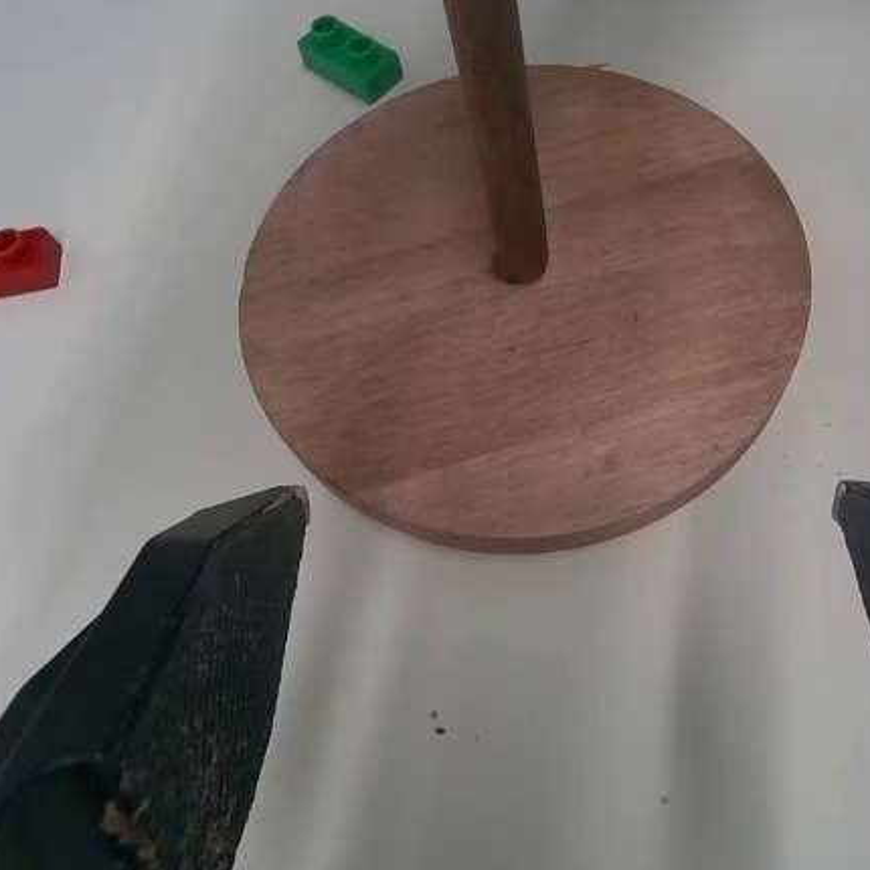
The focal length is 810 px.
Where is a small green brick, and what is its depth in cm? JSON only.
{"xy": [342, 55], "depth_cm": 24.6}
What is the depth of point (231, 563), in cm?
7.9
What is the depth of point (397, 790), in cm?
16.3
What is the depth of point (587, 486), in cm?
17.4
